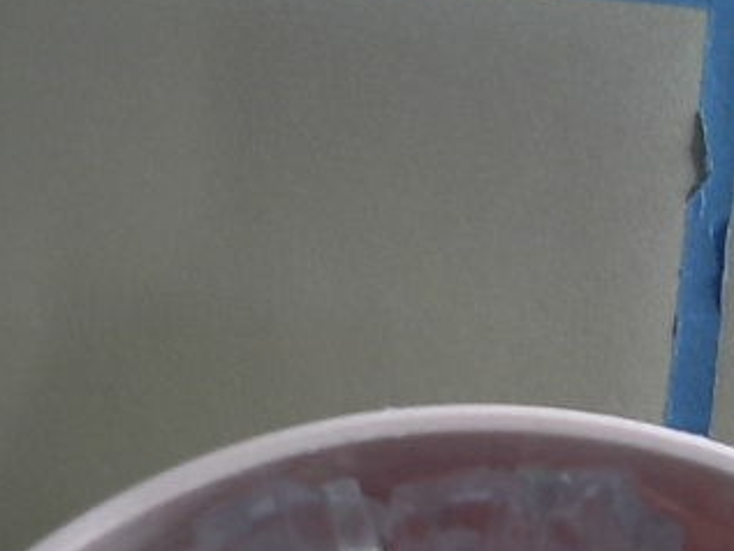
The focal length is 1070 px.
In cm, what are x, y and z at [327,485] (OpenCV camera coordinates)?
(-0.7, 3.5, 17.8)

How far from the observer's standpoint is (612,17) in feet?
0.805

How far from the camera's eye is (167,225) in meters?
0.239

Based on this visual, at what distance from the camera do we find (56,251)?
23.8 cm

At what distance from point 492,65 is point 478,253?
4.2cm

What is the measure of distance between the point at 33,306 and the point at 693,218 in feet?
0.487

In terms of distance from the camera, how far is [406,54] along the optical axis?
0.799 feet

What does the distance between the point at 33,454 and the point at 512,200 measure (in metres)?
0.121

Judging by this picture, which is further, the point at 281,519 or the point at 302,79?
the point at 302,79

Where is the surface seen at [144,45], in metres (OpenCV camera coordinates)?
(-0.050, -0.052, 0.242)

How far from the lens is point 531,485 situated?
0.562ft

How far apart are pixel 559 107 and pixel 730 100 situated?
0.038 meters

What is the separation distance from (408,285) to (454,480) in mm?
68

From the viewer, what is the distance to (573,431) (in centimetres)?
13.8

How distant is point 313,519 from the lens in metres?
0.177

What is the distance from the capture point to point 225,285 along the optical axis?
0.782 ft

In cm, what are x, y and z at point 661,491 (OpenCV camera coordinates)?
(4.6, 3.4, 16.7)

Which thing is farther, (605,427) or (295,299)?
(295,299)

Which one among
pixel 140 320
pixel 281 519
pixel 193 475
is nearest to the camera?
pixel 193 475

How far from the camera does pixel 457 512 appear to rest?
7.04 inches

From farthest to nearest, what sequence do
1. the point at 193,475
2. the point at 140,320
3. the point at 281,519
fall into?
the point at 140,320, the point at 281,519, the point at 193,475

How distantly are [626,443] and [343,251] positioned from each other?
4.38 inches

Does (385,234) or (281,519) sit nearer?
(281,519)
